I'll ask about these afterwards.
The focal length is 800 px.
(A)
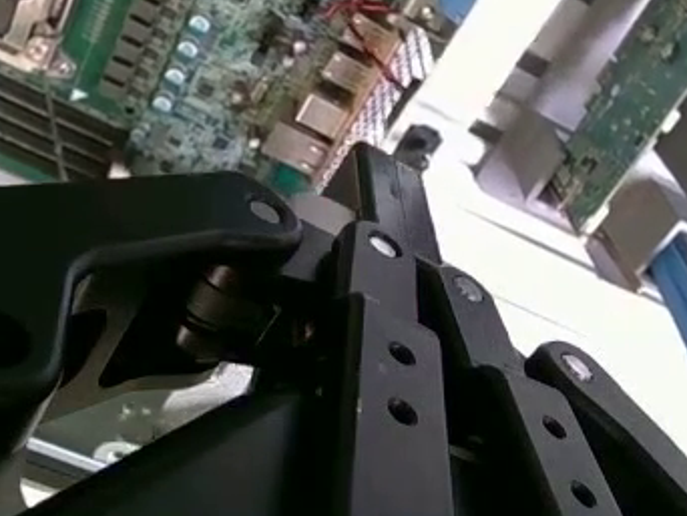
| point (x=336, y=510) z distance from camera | 66 millimeters |
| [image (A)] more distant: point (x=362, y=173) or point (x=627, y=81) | point (x=627, y=81) |
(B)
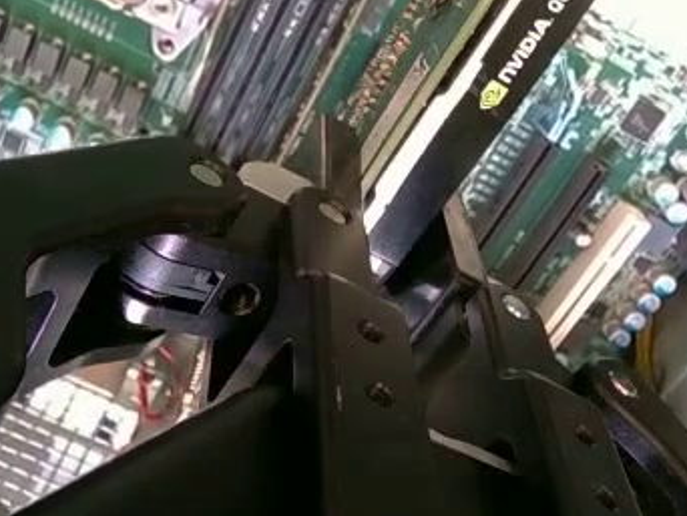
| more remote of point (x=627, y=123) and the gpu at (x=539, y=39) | point (x=627, y=123) |
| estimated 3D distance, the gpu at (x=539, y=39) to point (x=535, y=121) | 153 millimeters |
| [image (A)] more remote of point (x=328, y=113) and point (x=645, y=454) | point (x=328, y=113) |
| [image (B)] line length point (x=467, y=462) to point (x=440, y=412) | 23 millimeters |
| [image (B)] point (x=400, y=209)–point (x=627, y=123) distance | 166 millimeters |
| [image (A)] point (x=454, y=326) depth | 113 millimeters |
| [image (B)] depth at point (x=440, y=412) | 113 millimeters |
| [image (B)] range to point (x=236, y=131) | 272 millimeters |
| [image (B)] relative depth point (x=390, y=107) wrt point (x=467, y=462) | 50 millimeters |
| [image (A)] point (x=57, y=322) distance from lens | 75 millimeters |
